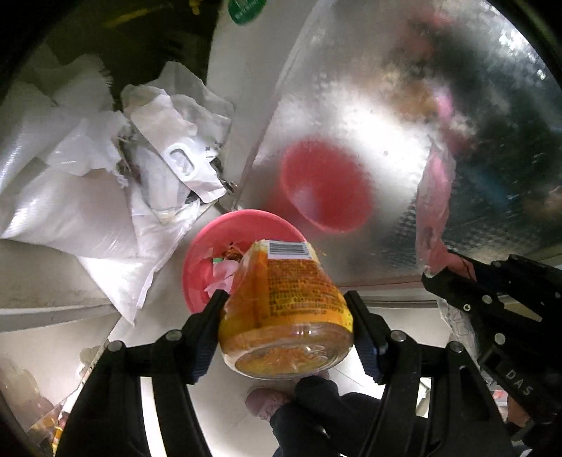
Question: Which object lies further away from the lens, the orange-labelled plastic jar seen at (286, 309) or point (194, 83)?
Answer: Point (194, 83).

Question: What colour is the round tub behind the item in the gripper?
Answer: The tub is pinkish red.

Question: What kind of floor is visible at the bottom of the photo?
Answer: A pale tiled floor

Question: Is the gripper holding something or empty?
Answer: Holding

